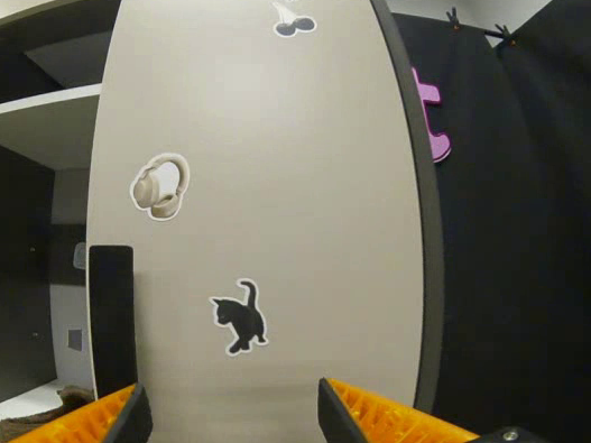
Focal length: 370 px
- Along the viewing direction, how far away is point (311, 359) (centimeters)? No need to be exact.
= 23
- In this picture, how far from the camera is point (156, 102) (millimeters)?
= 258
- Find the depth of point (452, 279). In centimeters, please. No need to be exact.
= 74
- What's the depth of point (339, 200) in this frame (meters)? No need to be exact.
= 0.25
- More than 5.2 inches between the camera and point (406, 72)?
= yes
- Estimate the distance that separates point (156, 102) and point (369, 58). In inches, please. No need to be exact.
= 7
